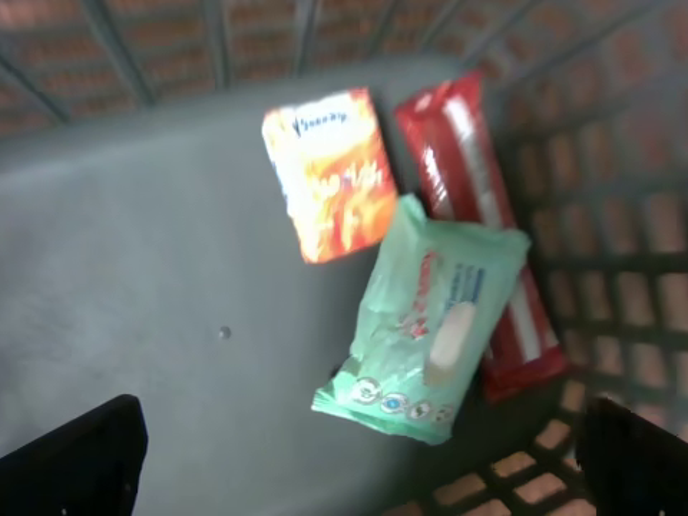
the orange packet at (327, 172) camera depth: 22 centimeters
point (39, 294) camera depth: 22 centimeters
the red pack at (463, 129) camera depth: 25 centimeters
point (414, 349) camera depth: 23 centimeters
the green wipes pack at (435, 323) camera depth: 23 centimeters
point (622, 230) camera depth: 20 centimeters
